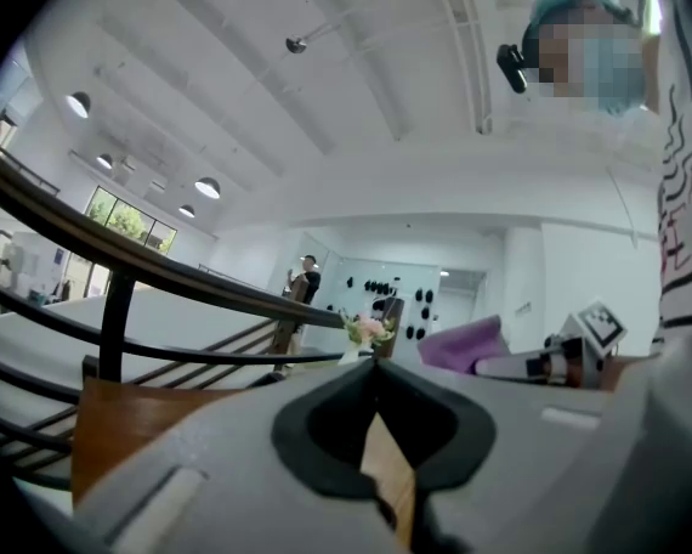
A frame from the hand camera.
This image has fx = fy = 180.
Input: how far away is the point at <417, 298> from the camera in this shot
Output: 425 cm.
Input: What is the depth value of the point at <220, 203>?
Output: 488 cm.
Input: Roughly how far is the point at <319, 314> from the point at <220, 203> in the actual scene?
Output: 591 cm.
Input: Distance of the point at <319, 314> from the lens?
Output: 94 cm.
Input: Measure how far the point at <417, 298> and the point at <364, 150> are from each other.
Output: 349 cm.
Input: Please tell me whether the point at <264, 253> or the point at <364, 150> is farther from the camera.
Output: The point at <264, 253>.
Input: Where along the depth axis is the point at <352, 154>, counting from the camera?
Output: 318 cm.
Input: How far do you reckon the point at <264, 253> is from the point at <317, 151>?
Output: 250 cm.
